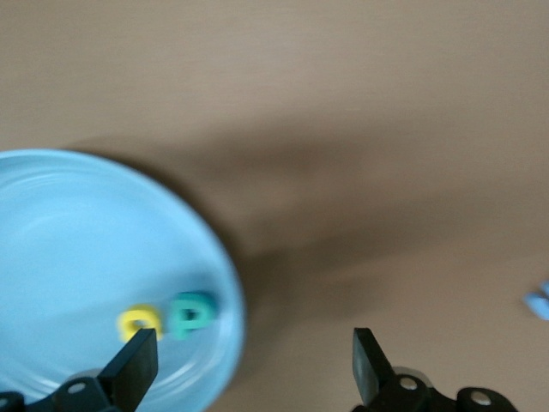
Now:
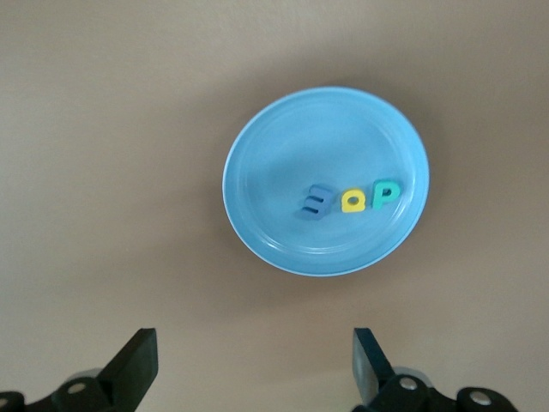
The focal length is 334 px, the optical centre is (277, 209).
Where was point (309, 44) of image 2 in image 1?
[38, 82]
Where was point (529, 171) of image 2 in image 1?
[411, 286]
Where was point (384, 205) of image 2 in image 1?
[190, 333]
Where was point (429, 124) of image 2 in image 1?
[249, 213]
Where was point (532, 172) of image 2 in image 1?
[415, 288]
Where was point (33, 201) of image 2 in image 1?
out of view
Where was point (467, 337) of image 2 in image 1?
out of view
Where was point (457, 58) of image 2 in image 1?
[276, 117]
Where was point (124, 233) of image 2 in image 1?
out of view
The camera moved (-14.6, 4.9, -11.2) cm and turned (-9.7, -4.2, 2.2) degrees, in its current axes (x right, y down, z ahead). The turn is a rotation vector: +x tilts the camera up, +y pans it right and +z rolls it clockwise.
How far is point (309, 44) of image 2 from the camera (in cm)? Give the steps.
In image 1: (38, 82)
Lens distortion: small
Without the rotation = (38, 82) rotated by (9.7, 4.2, -2.2) degrees = (51, 30)
Parallax in x = 51 - 309 = -258 px
Pixels from centre = 51 - 277 = -226 px
Depth = (focal length * move right - pixels from centre * move ahead) / parallax = (334 * (-14.6) - (-226) * (-11.2)) / (-258) = (-4876.4 - 2531.2) / (-258) = -7407.6 / (-258) = 28.7 cm
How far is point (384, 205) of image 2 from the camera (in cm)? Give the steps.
In image 1: (190, 333)
Lens distortion: small
Without the rotation = (190, 333) rotated by (9.7, 4.2, -2.2) degrees = (223, 273)
Parallax in x = 223 - 384 = -161 px
Pixels from centre = 223 - 277 = -54 px
Depth = (focal length * move right - pixels from centre * move ahead) / parallax = (334 * (-14.6) - (-54) * (-11.2)) / (-161) = (-4876.4 - 604.8) / (-161) = -5481.2 / (-161) = 34.0 cm
